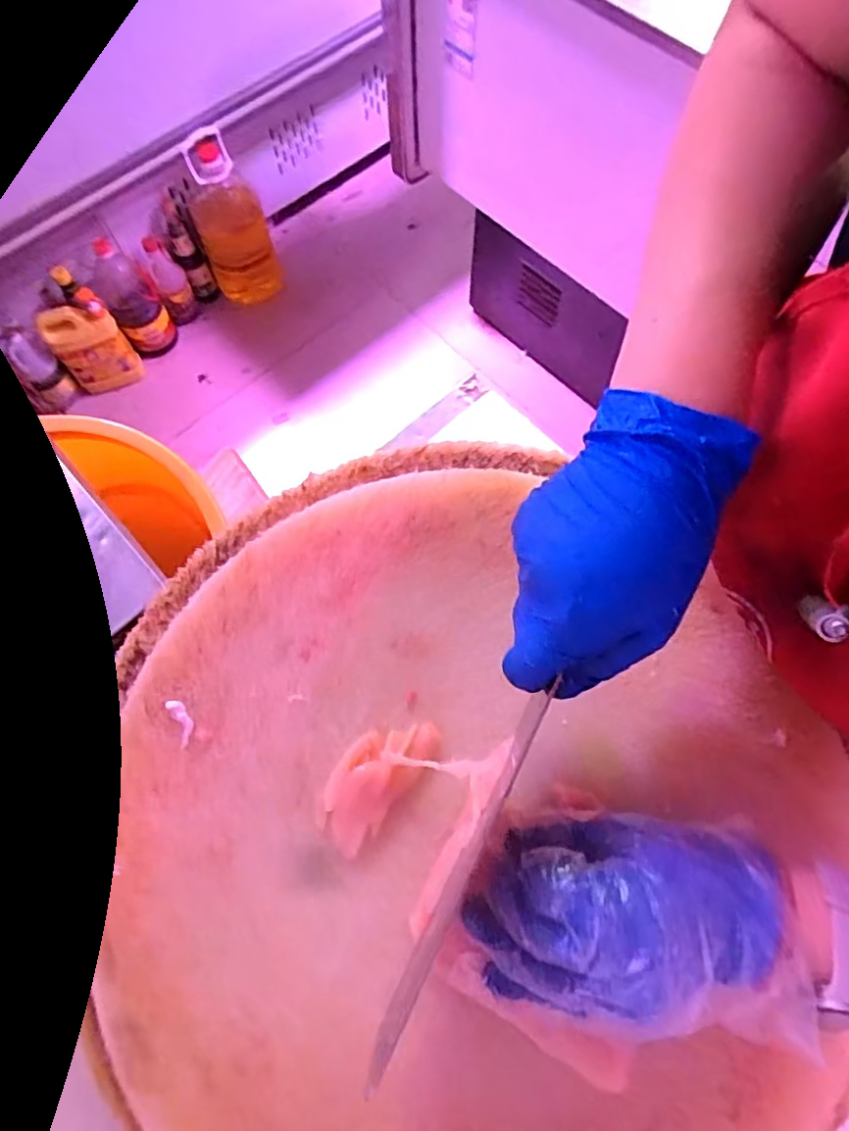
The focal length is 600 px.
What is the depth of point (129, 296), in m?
1.288
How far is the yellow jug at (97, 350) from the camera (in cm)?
132.3
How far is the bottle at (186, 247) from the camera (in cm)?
134.8
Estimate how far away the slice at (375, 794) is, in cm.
33.3
